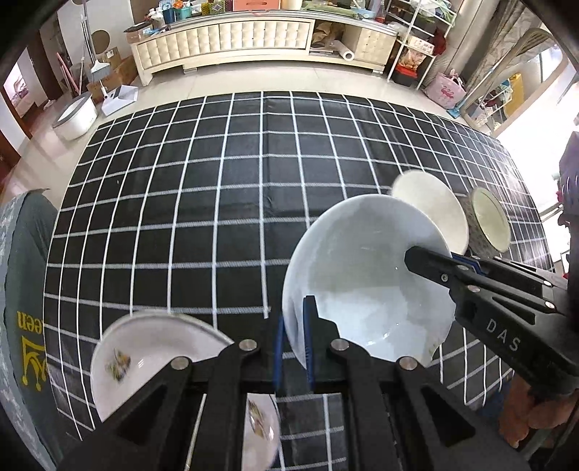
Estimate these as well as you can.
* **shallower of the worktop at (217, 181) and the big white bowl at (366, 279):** the big white bowl
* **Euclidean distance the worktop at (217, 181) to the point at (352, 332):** 21.8 cm
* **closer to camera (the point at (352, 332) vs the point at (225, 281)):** the point at (352, 332)
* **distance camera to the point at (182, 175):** 24.9 cm
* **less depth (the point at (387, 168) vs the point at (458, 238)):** the point at (458, 238)
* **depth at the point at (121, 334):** 13.7 cm
